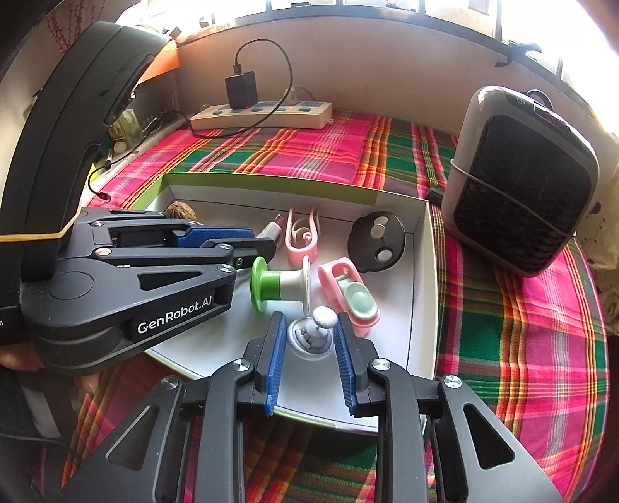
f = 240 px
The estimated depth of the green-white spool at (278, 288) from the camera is 0.13m.
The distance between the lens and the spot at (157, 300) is 0.06m.
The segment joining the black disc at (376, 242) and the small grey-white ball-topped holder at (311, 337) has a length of 0.07m.
